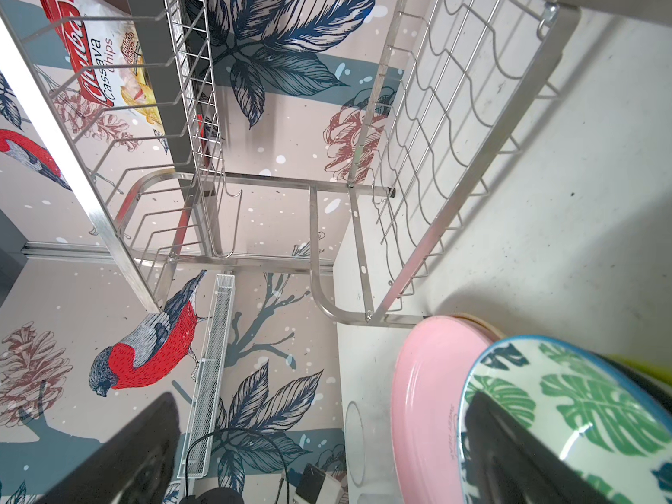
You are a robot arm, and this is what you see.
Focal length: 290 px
* **sideways alignment to the green-leaf bowl at (592, 403):** 12.2 cm to the right
* **TCP correction for the dish rack at (426, 132):** 15.1 cm to the right / 2.9 cm up
* **the pink plate at (426, 390) L/R:** Right
